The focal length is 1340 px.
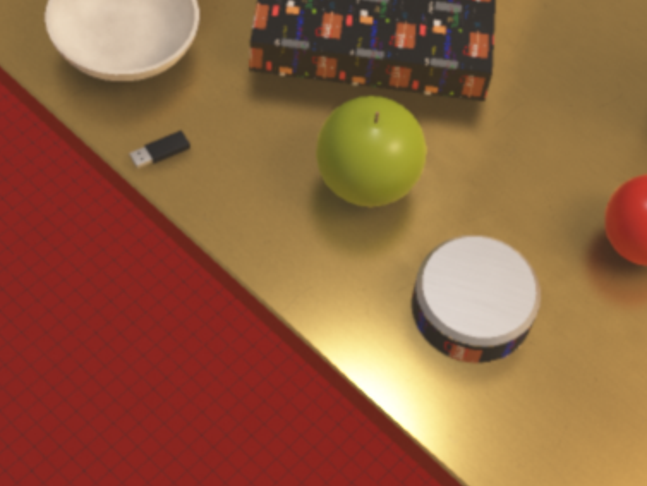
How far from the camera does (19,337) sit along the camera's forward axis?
1647 mm

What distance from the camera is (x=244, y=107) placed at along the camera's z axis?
1.01m

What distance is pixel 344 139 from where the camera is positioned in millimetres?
917

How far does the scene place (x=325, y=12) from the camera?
3.314 feet

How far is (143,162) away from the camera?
96.8 cm

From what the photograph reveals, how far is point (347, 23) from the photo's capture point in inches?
39.62

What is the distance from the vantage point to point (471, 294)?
35.29 inches

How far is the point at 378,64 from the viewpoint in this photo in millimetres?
998
